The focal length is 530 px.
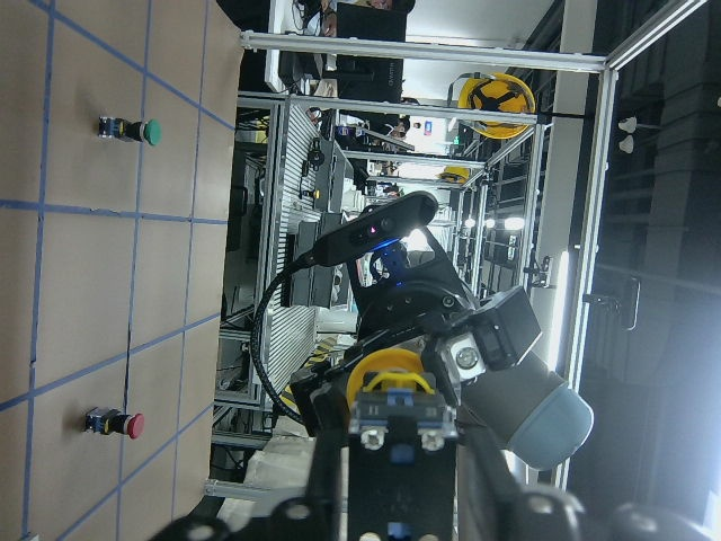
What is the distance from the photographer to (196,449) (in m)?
1.271

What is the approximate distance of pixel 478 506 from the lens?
12.1 cm

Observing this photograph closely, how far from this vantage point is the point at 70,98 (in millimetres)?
681

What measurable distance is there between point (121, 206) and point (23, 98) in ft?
0.820

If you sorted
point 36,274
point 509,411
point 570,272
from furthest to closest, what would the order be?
1. point 570,272
2. point 36,274
3. point 509,411

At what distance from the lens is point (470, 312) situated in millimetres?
245

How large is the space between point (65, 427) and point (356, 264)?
622mm

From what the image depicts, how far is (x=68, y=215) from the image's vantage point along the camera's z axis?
69.8 centimetres

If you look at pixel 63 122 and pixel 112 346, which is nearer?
pixel 63 122

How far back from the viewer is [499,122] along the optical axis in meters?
2.224

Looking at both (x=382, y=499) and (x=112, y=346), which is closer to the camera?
(x=382, y=499)

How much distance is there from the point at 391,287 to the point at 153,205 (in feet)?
2.506

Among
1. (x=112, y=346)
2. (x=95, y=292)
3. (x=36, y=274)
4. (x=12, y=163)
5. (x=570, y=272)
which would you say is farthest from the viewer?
(x=570, y=272)

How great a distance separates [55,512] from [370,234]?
699mm

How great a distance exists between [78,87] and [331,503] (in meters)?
0.755

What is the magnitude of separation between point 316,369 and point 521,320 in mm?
102

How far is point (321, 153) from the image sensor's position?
8.729ft

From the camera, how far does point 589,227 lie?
1382mm

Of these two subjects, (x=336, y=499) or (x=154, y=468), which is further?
(x=154, y=468)

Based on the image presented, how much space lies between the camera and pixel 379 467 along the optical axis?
0.447 feet

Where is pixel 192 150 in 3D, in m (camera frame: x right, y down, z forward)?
(-0.368, -0.249, 1.089)

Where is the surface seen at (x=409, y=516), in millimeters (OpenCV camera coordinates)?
(10, 63, 133)

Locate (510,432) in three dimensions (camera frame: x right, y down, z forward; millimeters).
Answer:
(110, 126, 409)
